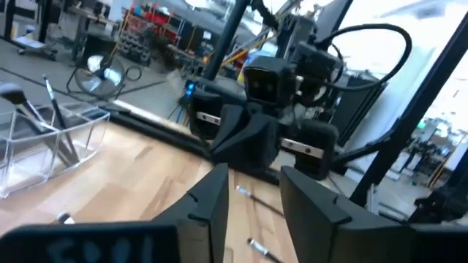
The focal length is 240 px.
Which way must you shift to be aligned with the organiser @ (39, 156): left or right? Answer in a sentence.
The organiser @ (39, 156) lies to the gripper's left.
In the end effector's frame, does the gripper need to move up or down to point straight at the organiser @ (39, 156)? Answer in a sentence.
In the gripper's own frame, the vertical direction toward the organiser @ (39, 156) is down.
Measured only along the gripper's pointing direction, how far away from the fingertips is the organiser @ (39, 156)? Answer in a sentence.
The remaining forward travel before the fingers are even with the organiser @ (39, 156) is 19.4 centimetres.
